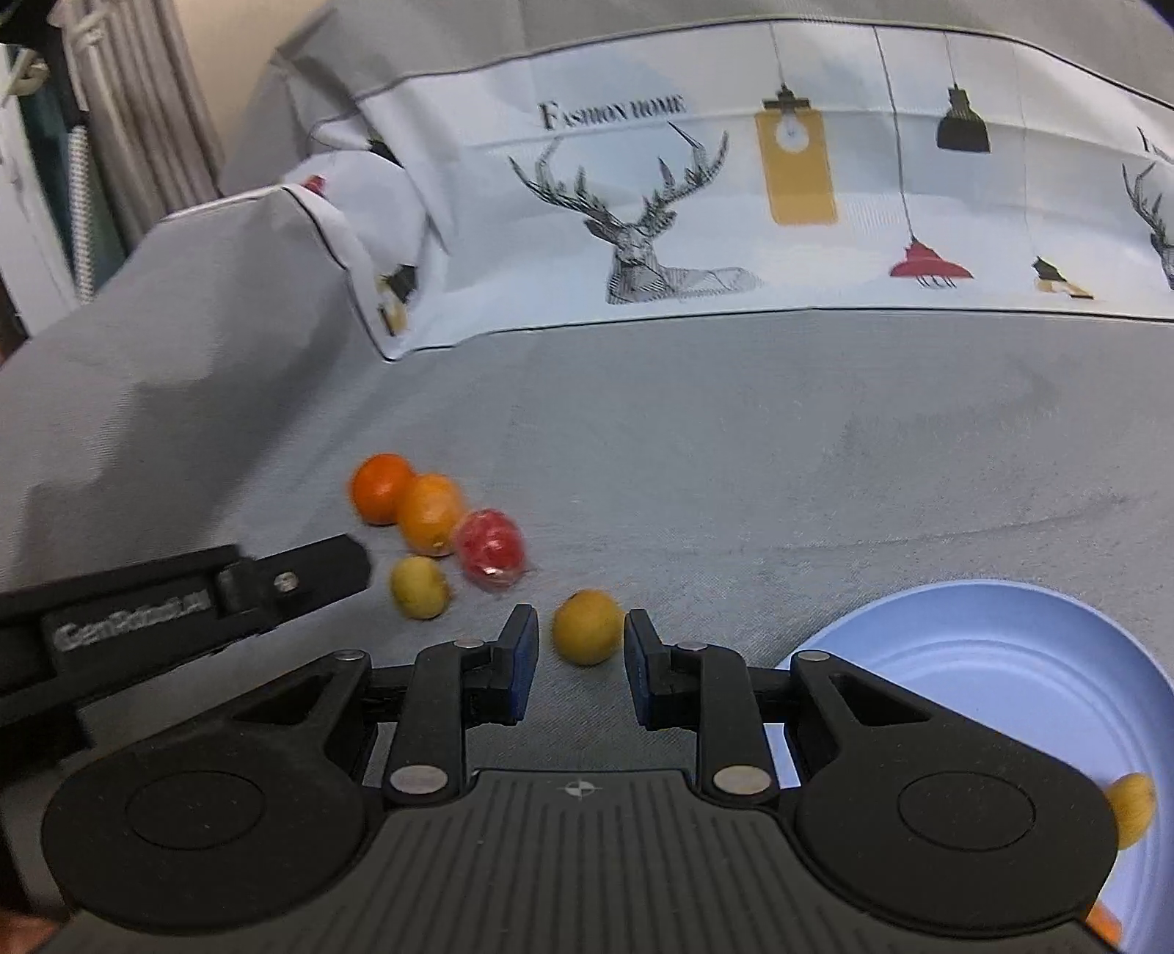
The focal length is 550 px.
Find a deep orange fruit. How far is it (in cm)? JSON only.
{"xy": [380, 488], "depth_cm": 26.8}
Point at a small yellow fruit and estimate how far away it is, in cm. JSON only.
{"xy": [419, 586], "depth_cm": 22.0}
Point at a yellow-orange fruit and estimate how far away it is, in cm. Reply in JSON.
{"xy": [587, 627], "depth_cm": 19.3}
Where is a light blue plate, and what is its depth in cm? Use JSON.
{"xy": [1028, 661], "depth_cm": 14.4}
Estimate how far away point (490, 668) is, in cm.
10.3
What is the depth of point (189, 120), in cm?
57.3
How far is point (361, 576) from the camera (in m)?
0.151
